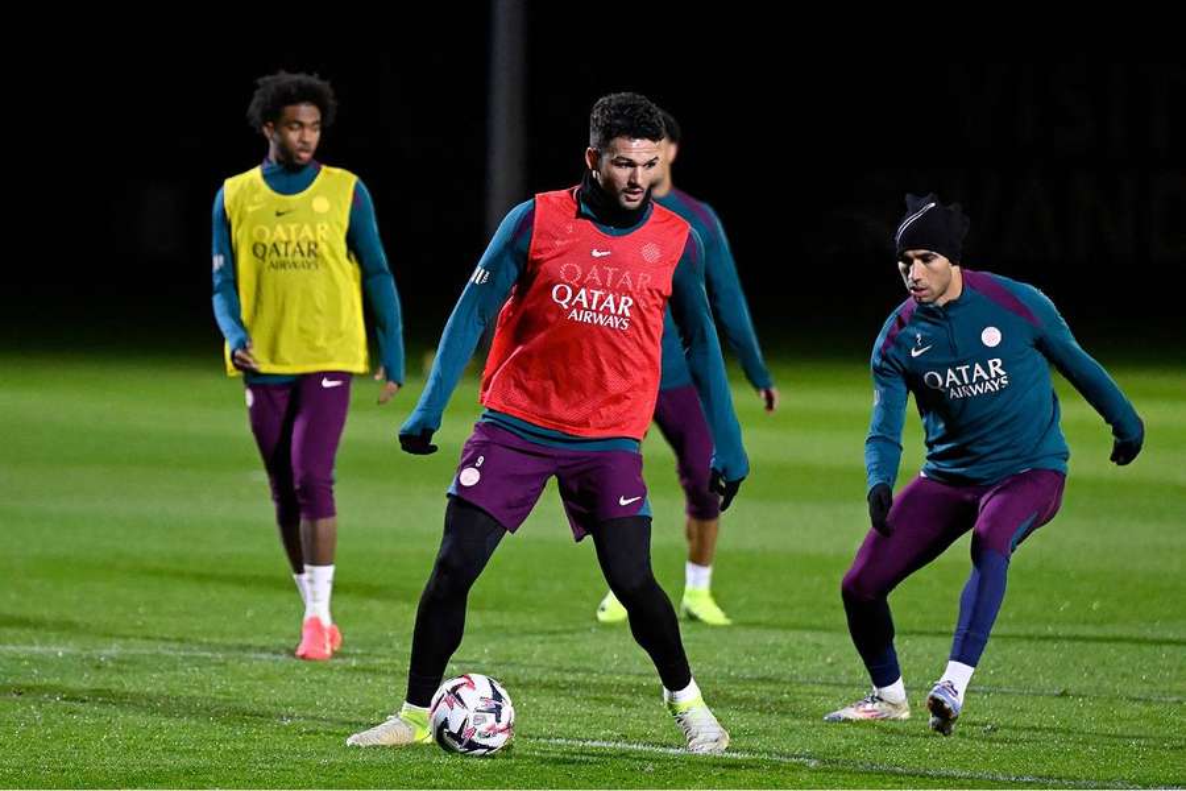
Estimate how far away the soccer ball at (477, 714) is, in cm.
1414.8
